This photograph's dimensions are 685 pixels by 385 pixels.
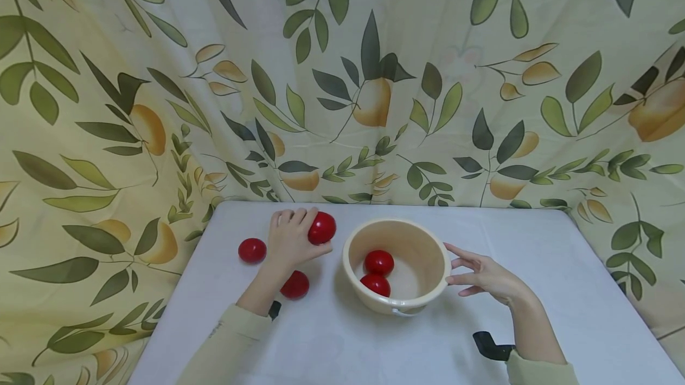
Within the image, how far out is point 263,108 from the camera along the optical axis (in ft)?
1.703

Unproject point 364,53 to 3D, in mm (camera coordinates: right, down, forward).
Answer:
(36, -259, 438)

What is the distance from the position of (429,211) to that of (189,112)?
655mm

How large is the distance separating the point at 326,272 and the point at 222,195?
16.52 inches

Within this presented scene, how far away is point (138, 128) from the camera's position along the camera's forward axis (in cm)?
46.0

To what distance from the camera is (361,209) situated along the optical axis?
74.4cm

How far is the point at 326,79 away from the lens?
0.466 meters

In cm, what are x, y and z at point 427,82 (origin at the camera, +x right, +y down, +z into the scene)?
(15.2, -21.9, 47.0)

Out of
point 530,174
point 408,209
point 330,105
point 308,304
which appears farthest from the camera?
point 408,209

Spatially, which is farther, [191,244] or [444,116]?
[191,244]

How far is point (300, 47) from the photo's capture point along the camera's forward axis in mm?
424

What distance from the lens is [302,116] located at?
529 mm

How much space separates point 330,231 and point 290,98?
0.289 metres

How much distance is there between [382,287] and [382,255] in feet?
0.271

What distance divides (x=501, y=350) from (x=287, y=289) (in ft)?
1.305

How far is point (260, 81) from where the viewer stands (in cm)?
46.5

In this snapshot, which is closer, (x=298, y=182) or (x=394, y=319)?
(x=394, y=319)

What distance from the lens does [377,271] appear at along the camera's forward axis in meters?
0.583

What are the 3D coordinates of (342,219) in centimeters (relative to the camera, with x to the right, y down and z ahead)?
(-0.2, 8.1, 69.8)

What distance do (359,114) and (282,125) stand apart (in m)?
0.162

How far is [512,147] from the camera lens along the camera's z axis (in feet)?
1.926

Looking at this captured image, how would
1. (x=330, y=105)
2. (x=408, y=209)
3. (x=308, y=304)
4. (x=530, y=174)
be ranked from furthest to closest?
(x=408, y=209) → (x=530, y=174) → (x=308, y=304) → (x=330, y=105)

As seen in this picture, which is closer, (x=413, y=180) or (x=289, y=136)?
(x=289, y=136)
